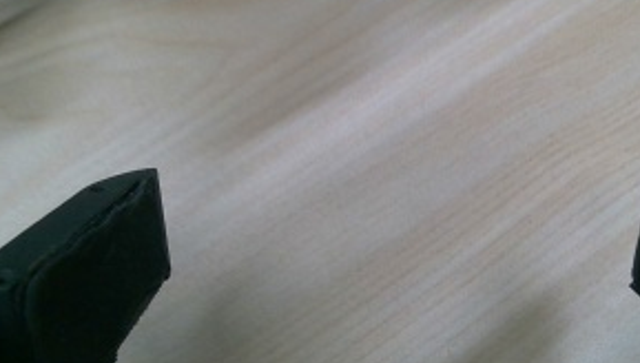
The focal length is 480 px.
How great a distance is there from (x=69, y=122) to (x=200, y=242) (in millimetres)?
49

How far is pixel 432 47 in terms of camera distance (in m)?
0.136

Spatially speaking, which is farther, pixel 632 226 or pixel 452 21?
pixel 452 21

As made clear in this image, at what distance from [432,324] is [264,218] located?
1.84 inches

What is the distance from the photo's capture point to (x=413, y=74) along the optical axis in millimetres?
133

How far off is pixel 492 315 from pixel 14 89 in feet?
0.447

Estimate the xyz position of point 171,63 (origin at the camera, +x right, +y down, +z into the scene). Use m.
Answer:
(-0.041, -0.033, 0.136)

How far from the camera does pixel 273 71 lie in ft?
0.441

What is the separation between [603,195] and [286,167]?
0.082 meters

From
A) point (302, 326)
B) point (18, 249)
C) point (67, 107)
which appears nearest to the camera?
point (18, 249)

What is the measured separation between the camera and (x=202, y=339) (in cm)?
11.0

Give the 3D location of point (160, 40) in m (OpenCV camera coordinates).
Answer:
(-0.045, -0.040, 0.139)

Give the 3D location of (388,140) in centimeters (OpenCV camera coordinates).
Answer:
(1.8, -1.1, 12.6)

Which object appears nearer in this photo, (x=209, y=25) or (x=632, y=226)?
(x=632, y=226)

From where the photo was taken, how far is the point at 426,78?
0.435ft

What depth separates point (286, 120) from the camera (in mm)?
129

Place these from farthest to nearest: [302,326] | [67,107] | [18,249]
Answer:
[67,107] → [302,326] → [18,249]

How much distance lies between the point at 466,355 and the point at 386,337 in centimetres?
1.8

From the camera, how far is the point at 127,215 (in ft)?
0.253

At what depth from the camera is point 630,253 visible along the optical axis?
0.113 metres

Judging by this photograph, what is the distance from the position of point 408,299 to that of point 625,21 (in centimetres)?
11.0

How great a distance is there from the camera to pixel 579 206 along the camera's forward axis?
118 millimetres
